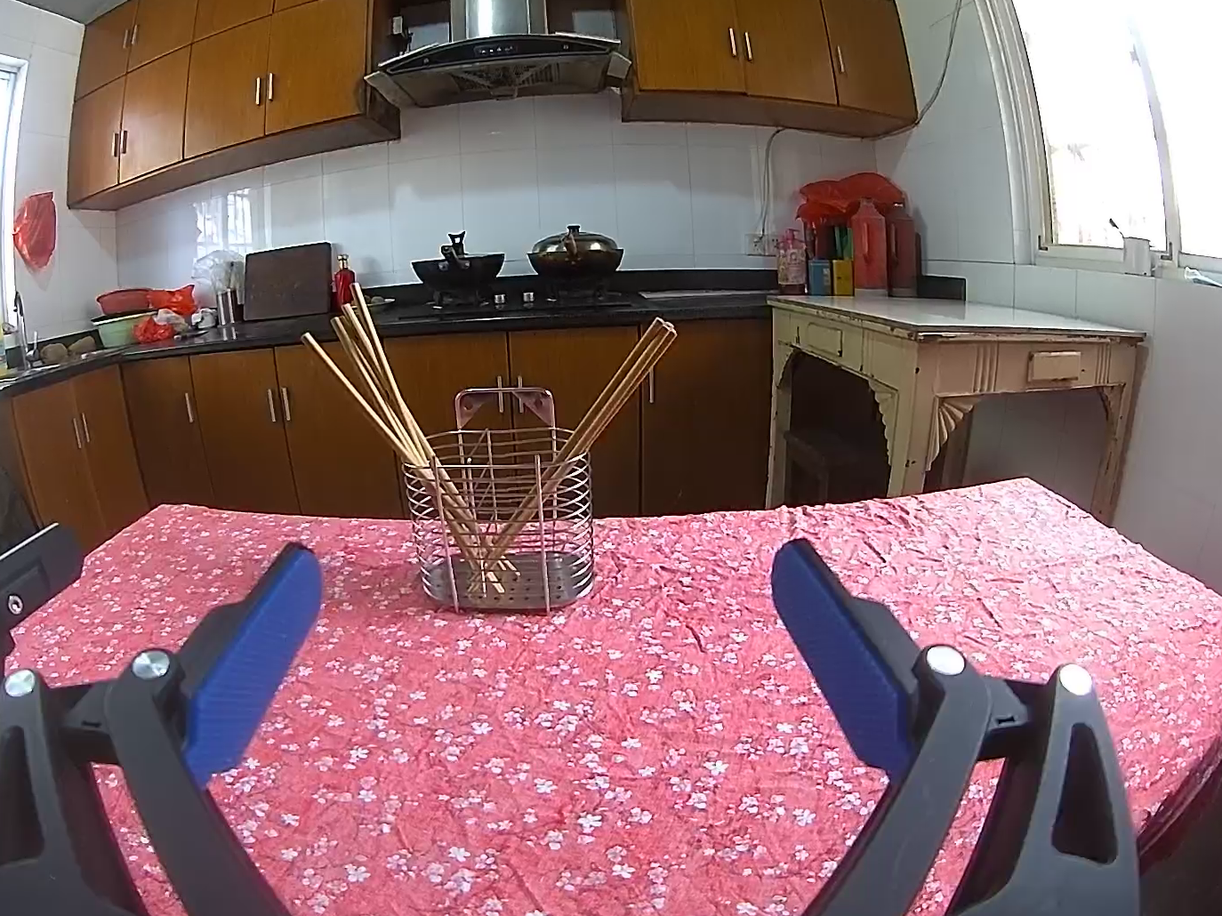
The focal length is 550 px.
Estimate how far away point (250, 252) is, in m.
2.054
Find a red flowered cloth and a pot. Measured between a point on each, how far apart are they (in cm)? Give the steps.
Red flowered cloth: at (622, 782), depth ≈ 24.3 cm
Pot: at (573, 256), depth ≈ 167.1 cm
Gap across the image ≈ 64.9 cm
Depth gap = 167.1 − 24.3 = 142.8 cm
Distance = √(gap across the image² + depth gap²) = √(64.9² + 142.8²) = 156.9 cm
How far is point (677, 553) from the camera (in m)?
0.494
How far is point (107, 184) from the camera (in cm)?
162.9
